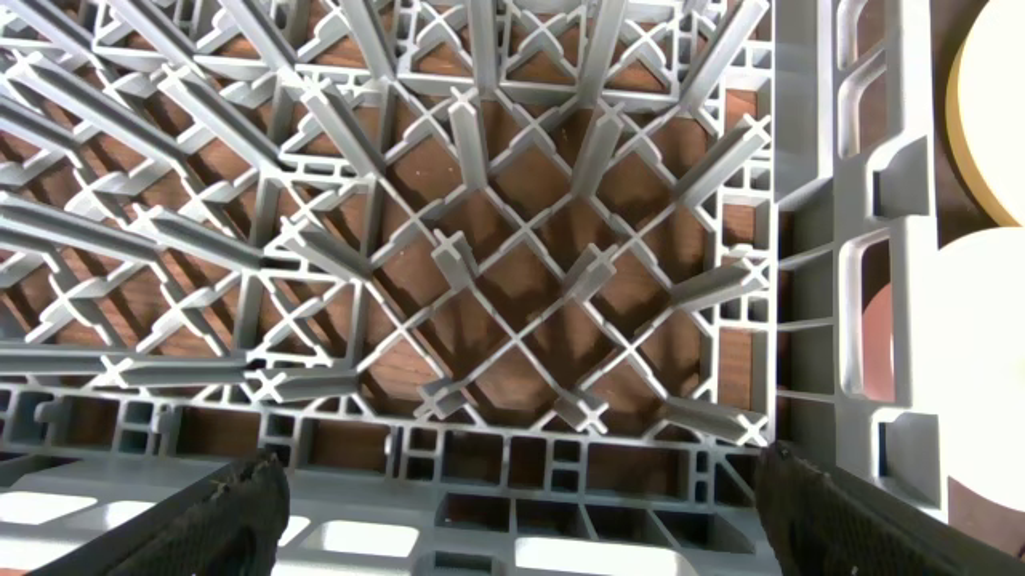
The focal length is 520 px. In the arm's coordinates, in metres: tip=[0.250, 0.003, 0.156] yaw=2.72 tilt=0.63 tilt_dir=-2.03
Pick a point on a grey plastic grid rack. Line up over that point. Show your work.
Grey plastic grid rack: pixel (104, 56)
Going straight down, the gripper lands at: (503, 414)
Offset right in the picture: about -0.216 m
Offset up in the picture: about 0.184 m
Picture right, in the arm's axes = (cos(yaw), sin(yaw)) = (cos(2.72), sin(2.72)) = (-0.912, 0.409)
Picture up, in the arm's axes = (-sin(yaw), cos(yaw)) = (-0.409, -0.912)
Move = offset right * picture right + offset up * picture up = -0.216 * (-0.912, 0.409) + 0.184 * (-0.409, -0.912) = (0.122, -0.256) m
New position = tip + move = (0.250, 0.003) + (0.122, -0.256) = (0.372, -0.253) m
Length of the move = sqrt(0.122^2 + (-0.256)^2) = 0.284 m
Lined up before moving (within 0.02 m)? 0.284 >= 0.02, so no
